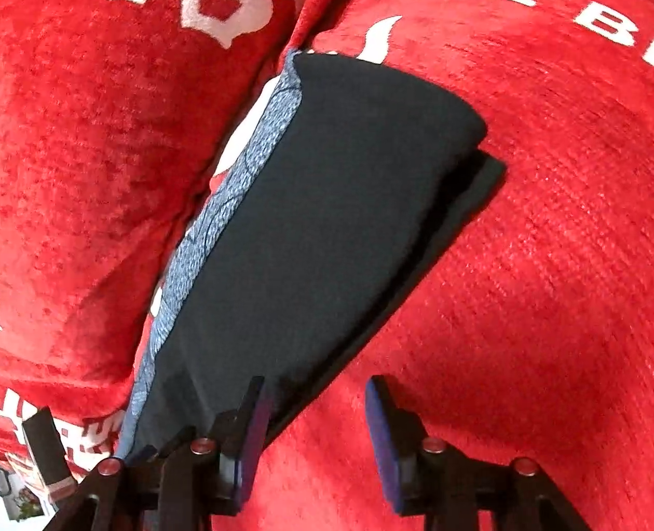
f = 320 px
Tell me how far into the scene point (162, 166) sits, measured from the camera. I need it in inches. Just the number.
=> 9.0
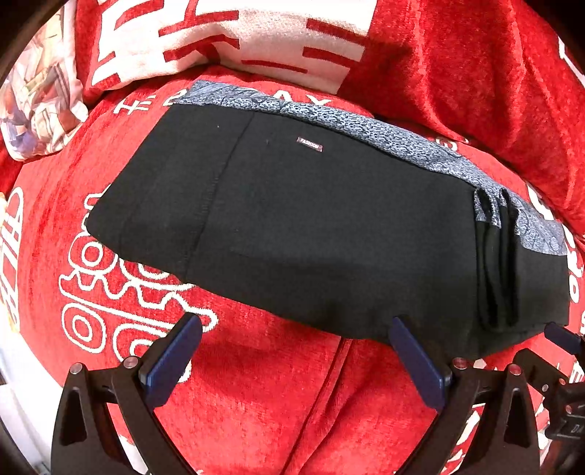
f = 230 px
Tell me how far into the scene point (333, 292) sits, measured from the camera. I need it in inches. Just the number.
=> 6.0
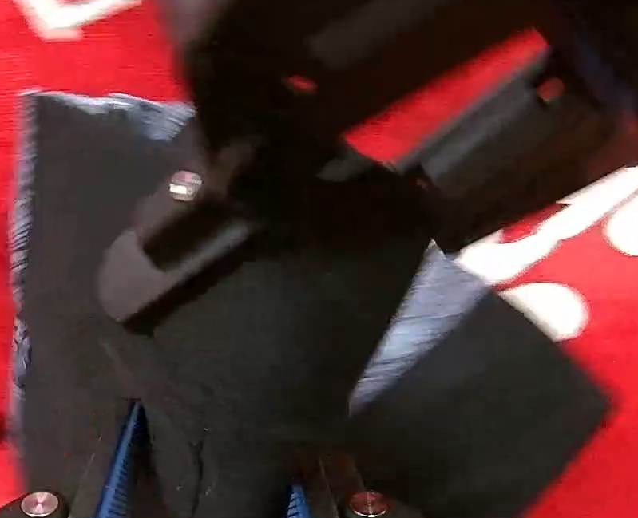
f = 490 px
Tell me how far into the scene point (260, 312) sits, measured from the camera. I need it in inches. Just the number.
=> 4.6
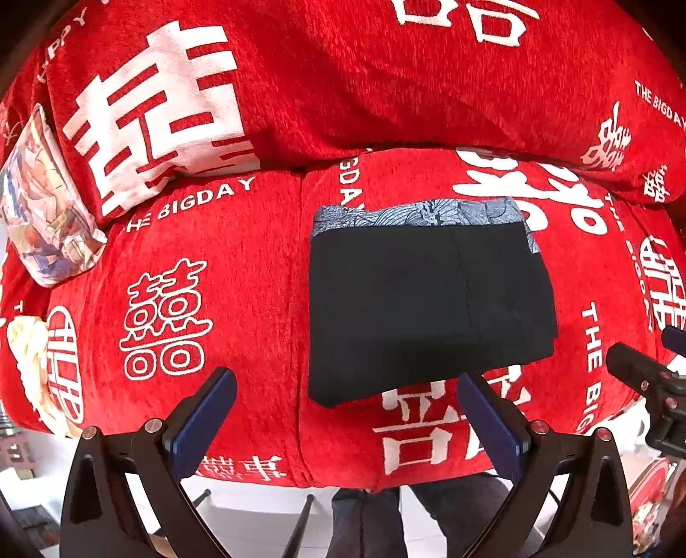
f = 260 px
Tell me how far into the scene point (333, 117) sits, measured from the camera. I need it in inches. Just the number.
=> 13.1
